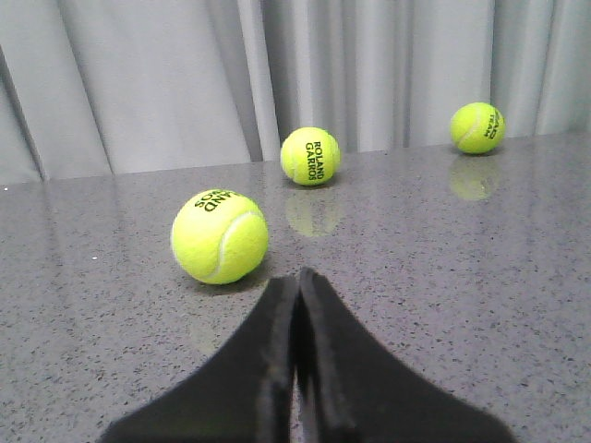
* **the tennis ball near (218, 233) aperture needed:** 6.7 centimeters.
